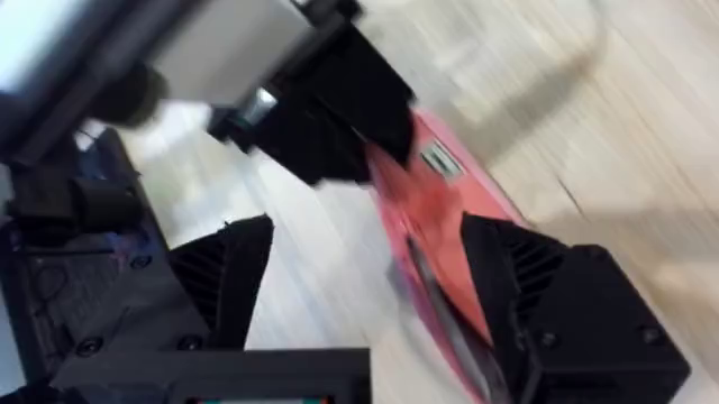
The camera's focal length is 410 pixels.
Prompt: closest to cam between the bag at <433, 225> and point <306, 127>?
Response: Point <306, 127> is closest.

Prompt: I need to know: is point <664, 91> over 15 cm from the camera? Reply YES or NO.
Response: YES

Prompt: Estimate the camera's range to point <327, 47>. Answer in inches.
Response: Roughly 8.4 in.

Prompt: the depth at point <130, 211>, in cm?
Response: The depth is 47.5 cm.

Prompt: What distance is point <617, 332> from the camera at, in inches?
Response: That's 4.2 in.

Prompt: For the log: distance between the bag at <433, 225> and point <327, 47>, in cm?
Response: Roughly 13.3 cm in a straight line.

